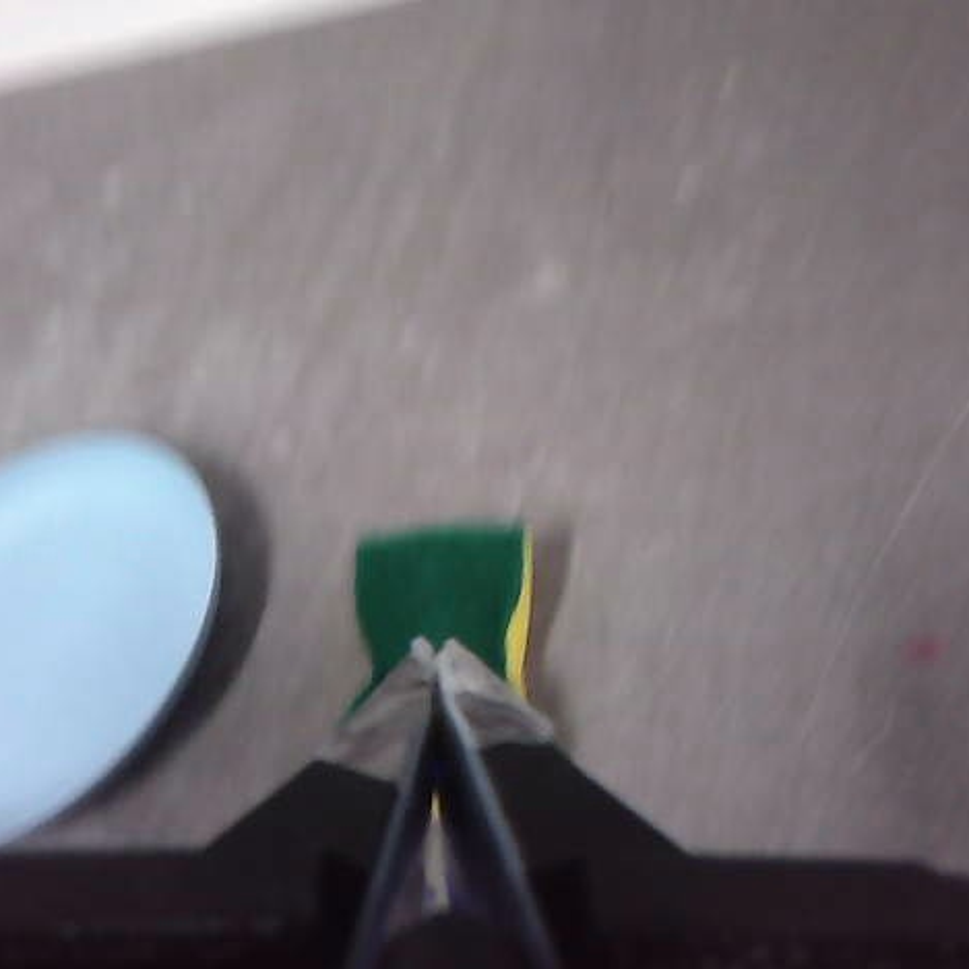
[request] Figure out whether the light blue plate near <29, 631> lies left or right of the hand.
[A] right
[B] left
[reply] B
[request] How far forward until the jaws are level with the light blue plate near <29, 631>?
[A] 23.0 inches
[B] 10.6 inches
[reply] B
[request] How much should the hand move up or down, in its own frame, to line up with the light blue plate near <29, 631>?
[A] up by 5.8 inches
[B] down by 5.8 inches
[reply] B
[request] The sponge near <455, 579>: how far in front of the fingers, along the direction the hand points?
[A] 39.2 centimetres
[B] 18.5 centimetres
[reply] B
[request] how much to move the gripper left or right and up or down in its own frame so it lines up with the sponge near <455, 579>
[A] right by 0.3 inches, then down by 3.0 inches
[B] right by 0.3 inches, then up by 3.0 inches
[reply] A
